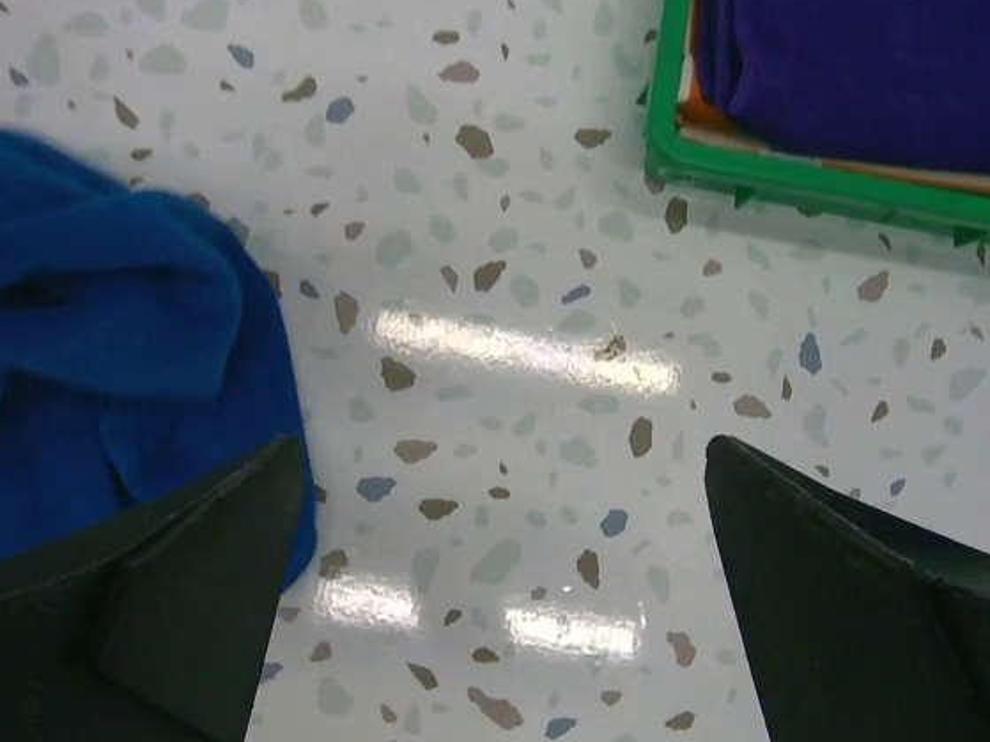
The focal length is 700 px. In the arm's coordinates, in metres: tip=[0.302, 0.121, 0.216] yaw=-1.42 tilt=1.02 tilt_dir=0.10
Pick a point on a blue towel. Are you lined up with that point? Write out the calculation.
Blue towel: at (112, 358)
Where the gripper would land if lowered straight down: (474, 462)
Gap right in the picture ≈ -0.168 m
Gap up in the picture ≈ 0.046 m
Picture right, in the arm's axes = (cos(yaw), sin(yaw)) = (cos(-1.42), sin(-1.42)) = (0.150, -0.989)
Picture up, in the arm's axes = (-sin(yaw), cos(yaw)) = (0.989, 0.150)
Move = gap right × picture right + gap up × picture up = -0.168 × (0.150, -0.989) + 0.046 × (0.989, 0.150) = (0.020, 0.173) m
Goal = tip + move = (0.302, 0.121) + (0.020, 0.173) = (0.322, 0.294) m
Distance to move = √(0.020² + 0.173²) = 0.174 m
Lined up (within 0.02 m)? 0.174 ≥ 0.02, so no
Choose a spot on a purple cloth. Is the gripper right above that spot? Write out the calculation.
Purple cloth: at (875, 48)
Where the gripper would land if lowered straight down: (474, 462)
Gap right in the picture ≈ 0.195 m
Gap up in the picture ≈ 0.203 m
Picture right, in the arm's axes = (cos(yaw), sin(yaw)) = (cos(-1.42), sin(-1.42)) = (0.150, -0.989)
Picture up, in the arm's axes = (-sin(yaw), cos(yaw)) = (0.989, 0.150)
Move = gap right × picture right + gap up × picture up = 0.195 × (0.150, -0.989) + 0.203 × (0.989, 0.150) = (0.230, -0.162) m
Goal = tip + move = (0.302, 0.121) + (0.230, -0.162) = (0.532, -0.041) m
Distance to move = √(0.230² + (-0.162)²) = 0.281 m
Lined up (within 0.02 m)? 0.281 ≥ 0.02, so no
